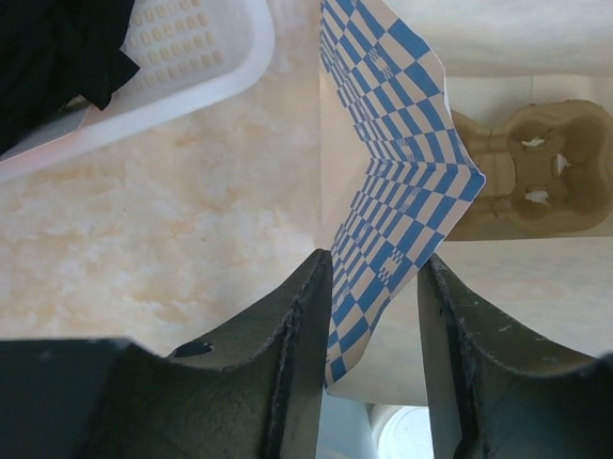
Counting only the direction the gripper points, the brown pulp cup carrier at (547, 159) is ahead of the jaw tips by 0.21 meters.
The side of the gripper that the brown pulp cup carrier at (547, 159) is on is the right.
